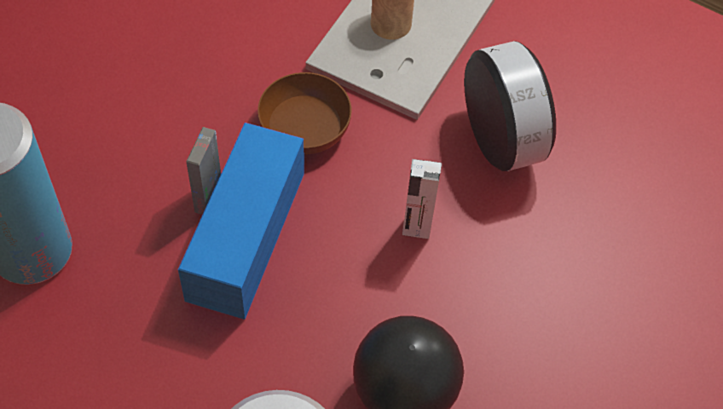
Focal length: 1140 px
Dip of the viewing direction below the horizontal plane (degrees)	58
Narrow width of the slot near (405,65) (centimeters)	0.7
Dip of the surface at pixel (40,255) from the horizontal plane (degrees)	90
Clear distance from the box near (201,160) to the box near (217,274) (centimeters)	1.0
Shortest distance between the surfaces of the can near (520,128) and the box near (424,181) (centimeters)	5.4
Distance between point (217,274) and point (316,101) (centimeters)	18.0
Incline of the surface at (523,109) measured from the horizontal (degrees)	38
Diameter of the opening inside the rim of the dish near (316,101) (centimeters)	6.4
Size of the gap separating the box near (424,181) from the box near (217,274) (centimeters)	7.7
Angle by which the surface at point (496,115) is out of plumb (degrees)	0
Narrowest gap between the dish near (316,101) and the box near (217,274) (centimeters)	0.6
